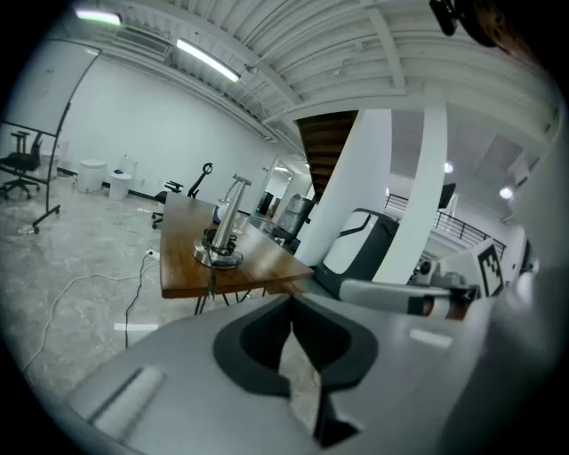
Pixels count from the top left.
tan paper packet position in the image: no tan paper packet in this image
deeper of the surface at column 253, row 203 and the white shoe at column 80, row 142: not visible
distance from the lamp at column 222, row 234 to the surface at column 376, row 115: 269 cm
